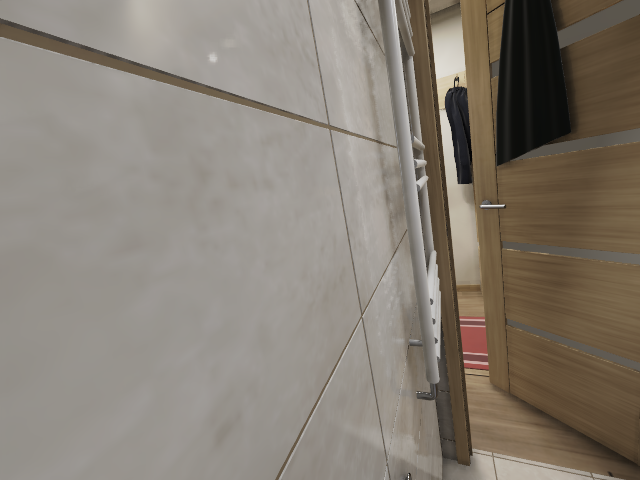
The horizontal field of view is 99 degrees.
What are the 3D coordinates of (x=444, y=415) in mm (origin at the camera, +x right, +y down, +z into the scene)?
(538, 758, 1190)

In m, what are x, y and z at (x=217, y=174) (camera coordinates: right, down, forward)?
(-0.060, -0.038, 0.160)

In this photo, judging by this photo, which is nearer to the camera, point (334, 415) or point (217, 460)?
point (217, 460)

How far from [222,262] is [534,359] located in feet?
5.582

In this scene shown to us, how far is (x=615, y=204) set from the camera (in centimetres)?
94.7

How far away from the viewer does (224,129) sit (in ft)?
0.553

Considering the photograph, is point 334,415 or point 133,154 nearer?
point 133,154

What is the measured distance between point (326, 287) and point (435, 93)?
0.939 meters

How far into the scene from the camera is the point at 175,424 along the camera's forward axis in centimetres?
12.4

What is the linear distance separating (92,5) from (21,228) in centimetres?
9.2

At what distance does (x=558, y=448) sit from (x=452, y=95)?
242.9 centimetres

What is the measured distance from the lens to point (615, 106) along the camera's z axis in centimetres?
88.9

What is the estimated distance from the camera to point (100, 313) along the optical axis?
0.101 metres

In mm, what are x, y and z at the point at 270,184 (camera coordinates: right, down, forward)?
(-37, -42, 208)

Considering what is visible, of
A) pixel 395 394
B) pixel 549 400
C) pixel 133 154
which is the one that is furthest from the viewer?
pixel 549 400

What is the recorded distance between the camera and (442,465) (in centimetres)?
121.6

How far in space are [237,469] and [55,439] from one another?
0.100 meters

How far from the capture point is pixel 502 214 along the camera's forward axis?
129.3 centimetres

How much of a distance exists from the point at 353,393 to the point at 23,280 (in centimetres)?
32.1

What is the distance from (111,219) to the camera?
4.24 inches

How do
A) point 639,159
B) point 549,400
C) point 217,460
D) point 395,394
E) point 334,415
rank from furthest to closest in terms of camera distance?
point 549,400
point 639,159
point 395,394
point 334,415
point 217,460

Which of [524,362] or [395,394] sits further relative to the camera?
[524,362]

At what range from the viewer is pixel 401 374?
586 millimetres
